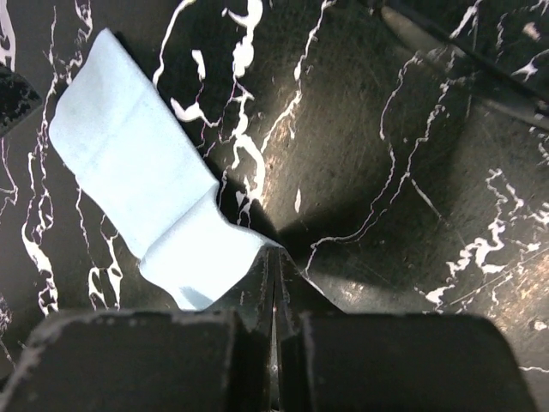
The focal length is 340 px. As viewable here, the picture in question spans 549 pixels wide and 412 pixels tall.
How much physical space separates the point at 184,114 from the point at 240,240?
61 millimetres

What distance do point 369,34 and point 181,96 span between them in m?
0.079

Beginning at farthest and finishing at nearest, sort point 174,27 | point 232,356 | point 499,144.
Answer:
point 174,27 > point 499,144 > point 232,356

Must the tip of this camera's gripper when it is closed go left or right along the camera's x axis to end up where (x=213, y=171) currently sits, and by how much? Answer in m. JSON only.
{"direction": "left", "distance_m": 0.027}

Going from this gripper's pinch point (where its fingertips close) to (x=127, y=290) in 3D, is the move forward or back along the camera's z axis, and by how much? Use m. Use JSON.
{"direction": "forward", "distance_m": 0.045}

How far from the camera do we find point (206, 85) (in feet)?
0.454

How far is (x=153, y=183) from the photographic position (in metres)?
0.163

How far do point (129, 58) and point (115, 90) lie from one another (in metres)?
0.017

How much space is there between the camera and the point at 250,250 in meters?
0.152

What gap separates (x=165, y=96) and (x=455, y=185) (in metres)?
0.123

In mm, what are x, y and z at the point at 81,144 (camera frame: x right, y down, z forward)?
(-101, -33, 171)

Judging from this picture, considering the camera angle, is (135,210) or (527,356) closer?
(527,356)

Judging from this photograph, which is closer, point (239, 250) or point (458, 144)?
point (458, 144)

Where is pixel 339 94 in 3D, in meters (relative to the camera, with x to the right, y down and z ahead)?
(0.022, -0.042, 0.122)

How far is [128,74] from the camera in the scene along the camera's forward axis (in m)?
0.148

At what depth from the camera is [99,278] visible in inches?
7.87

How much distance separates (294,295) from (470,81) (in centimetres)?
8.9

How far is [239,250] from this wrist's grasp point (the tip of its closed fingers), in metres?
0.016

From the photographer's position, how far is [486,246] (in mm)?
122

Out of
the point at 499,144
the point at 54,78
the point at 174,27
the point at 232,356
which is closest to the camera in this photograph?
the point at 232,356

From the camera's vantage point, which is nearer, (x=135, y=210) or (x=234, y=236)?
(x=234, y=236)

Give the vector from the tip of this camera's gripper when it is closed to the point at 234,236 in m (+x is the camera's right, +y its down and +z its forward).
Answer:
(-0.018, -0.007, 0.002)

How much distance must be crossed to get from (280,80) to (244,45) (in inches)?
0.75

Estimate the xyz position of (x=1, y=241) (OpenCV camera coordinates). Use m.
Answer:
(-0.185, 0.021, 0.222)

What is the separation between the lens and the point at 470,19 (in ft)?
0.337

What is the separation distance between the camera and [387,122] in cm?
12.0

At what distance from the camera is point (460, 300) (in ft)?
0.431
